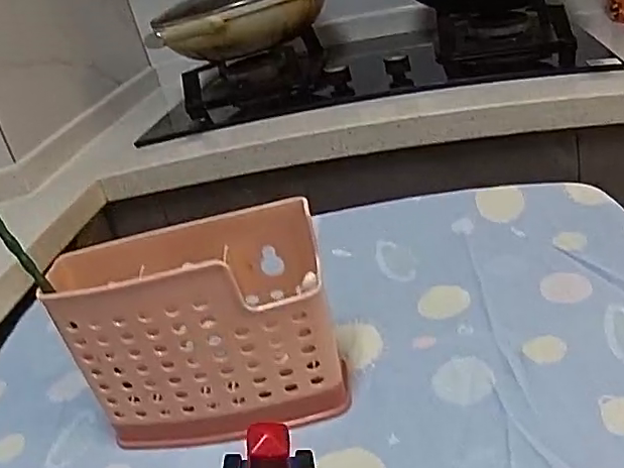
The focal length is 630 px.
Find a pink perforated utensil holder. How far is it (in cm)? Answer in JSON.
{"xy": [197, 332], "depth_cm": 40.3}
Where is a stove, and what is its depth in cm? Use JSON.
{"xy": [527, 45], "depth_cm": 84.3}
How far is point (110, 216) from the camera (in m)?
0.929
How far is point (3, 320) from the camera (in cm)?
70.0
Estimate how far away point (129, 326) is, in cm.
40.3
